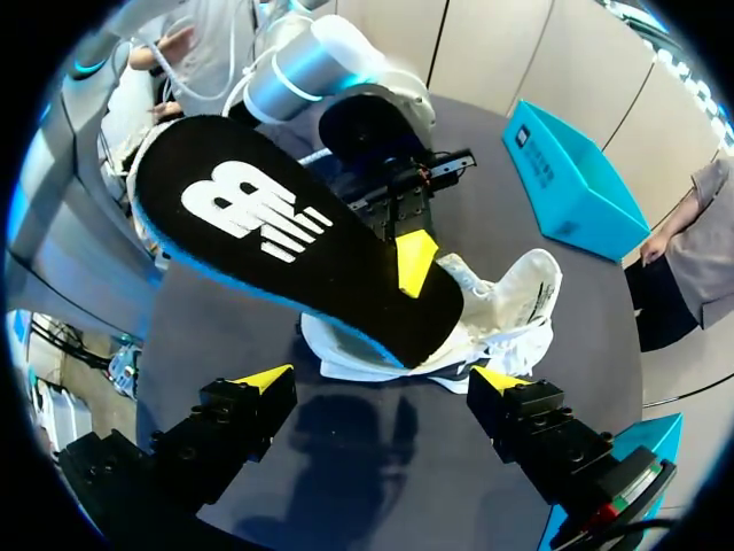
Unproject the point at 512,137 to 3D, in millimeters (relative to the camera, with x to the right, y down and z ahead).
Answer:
(336, -378, 479)

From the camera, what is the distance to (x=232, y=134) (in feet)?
0.23

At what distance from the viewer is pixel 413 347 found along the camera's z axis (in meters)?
0.14

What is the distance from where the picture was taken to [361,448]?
217 mm

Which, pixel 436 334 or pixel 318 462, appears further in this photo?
pixel 318 462

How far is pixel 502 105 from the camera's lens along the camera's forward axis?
4.052 ft

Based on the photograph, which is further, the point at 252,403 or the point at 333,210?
the point at 333,210

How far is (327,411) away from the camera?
23.1 cm

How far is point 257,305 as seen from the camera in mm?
272

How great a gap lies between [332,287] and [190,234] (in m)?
0.06

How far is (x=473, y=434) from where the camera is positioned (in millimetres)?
232

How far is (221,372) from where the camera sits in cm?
23.0

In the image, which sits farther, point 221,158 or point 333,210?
point 333,210

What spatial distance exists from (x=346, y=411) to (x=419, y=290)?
0.555ft

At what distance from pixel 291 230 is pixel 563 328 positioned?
0.40m

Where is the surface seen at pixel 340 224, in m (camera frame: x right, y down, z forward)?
(-0.020, -0.027, 0.108)

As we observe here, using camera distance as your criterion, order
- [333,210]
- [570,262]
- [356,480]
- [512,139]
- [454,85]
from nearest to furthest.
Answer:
1. [333,210]
2. [356,480]
3. [570,262]
4. [512,139]
5. [454,85]

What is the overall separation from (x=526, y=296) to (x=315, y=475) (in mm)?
278

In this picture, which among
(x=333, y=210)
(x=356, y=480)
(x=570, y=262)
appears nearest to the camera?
(x=333, y=210)

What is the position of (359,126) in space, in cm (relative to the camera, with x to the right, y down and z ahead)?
(-1.7, -11.4, 15.0)

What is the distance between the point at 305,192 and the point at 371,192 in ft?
0.34

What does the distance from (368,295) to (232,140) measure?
0.09 metres

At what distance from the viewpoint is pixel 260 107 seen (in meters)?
0.21
